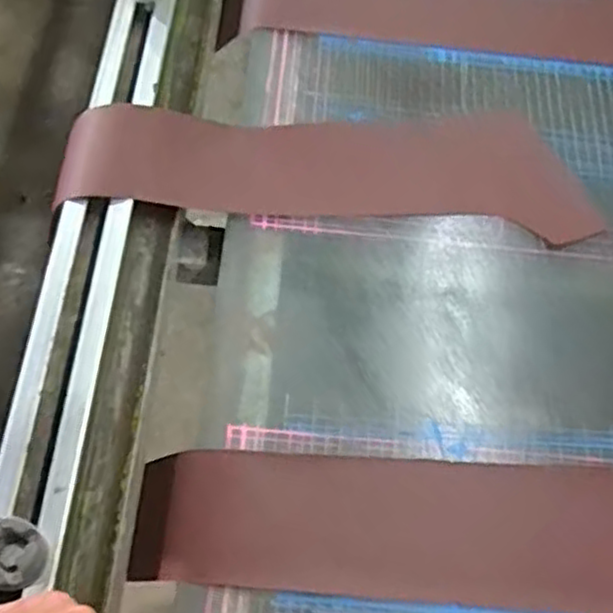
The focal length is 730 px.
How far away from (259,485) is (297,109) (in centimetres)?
32.6

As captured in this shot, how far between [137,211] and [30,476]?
0.683ft

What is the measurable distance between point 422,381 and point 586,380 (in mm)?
128

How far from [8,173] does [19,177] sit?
21 millimetres

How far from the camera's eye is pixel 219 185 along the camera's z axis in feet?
1.95

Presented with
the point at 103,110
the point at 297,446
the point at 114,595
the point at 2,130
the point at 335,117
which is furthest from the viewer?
the point at 2,130

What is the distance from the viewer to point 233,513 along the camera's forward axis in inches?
19.56

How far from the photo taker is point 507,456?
0.52m

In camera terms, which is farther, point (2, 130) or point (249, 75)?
point (2, 130)

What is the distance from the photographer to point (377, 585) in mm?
503

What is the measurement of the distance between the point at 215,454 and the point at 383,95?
1.160ft

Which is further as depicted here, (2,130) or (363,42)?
(2,130)

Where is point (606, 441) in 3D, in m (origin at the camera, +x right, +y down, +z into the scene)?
(0.218, 0.098, 0.525)

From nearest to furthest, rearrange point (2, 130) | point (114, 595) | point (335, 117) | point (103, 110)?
point (114, 595) < point (103, 110) < point (335, 117) < point (2, 130)

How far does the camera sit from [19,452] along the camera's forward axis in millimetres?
460

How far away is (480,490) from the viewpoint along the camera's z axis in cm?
50.9

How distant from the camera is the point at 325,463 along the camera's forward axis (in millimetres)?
509

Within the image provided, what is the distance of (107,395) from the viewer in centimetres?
51.2

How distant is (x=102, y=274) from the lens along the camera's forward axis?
52.4 centimetres

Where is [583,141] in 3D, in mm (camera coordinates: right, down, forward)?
(248, -148, 653)

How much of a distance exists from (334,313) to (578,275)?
0.20 meters

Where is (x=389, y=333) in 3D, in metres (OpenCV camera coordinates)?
(0.063, 0.021, 0.554)

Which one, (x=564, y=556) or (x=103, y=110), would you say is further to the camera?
(x=103, y=110)
